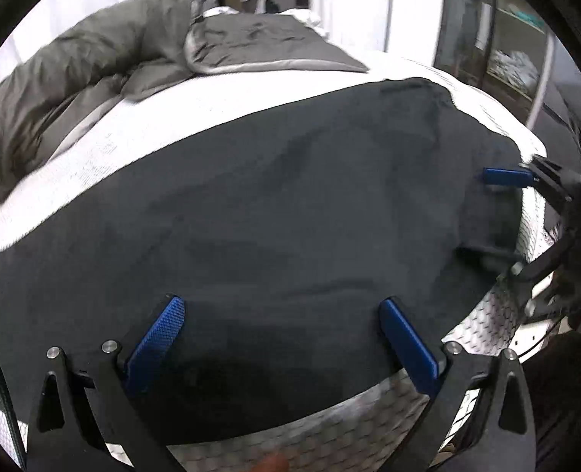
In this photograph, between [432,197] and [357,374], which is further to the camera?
[432,197]

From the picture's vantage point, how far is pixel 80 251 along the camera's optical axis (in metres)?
0.150

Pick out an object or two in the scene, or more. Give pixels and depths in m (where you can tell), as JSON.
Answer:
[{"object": "rumpled grey duvet", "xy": [97, 66]}, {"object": "white bed", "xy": [109, 142], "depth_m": 0.302}]

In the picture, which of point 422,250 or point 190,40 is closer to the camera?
point 422,250

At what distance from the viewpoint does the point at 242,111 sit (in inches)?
13.70

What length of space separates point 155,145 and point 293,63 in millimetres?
443

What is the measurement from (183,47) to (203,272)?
0.690m

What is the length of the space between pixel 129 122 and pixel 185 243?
37.9cm

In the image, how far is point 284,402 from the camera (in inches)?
3.69

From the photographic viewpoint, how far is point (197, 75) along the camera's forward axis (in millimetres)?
489

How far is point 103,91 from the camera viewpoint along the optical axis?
38.0 cm

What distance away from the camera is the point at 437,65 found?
1289mm

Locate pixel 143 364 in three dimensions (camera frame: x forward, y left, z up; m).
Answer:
(0.066, 0.054, -0.048)

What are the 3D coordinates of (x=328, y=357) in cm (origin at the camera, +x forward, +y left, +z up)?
(10.5, -1.9, -6.0)

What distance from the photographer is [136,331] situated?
7.4 centimetres

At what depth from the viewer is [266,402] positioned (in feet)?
0.307

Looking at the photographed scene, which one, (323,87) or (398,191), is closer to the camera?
(398,191)

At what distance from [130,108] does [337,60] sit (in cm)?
55.5
